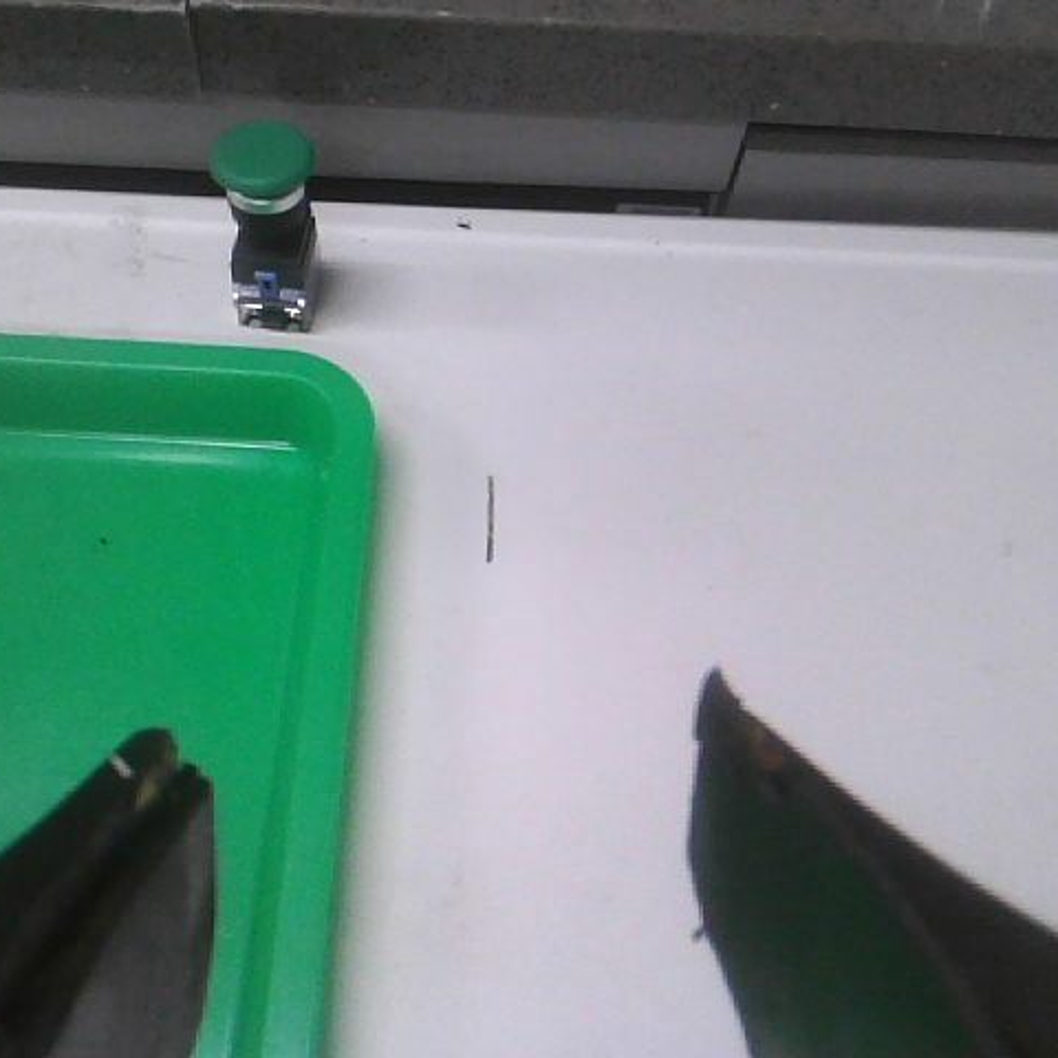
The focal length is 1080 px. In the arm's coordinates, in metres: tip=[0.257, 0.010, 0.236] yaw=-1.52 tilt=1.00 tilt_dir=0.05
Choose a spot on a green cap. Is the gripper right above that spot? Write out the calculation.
Green cap: at (261, 159)
Going straight down, the gripper lands: below the image
Error right in the image: about -0.060 m
Error up in the image: about 0.287 m
Image right, in the arm's axes = (cos(yaw), sin(yaw)) = (cos(-1.52), sin(-1.52)) = (0.051, -0.999)
Image up, in the arm's axes = (-sin(yaw), cos(yaw)) = (0.999, 0.051)
Move = error right * image right + error up * image up = -0.060 * (0.051, -0.999) + 0.287 * (0.999, 0.051) = (0.284, 0.075) m
Target = tip + move = (0.257, 0.010) + (0.284, 0.075) = (0.541, 0.085) m
Length of the move = sqrt(0.284^2 + 0.075^2) = 0.294 m
Lined up (within 0.02 m)? 0.294 >= 0.02, so no
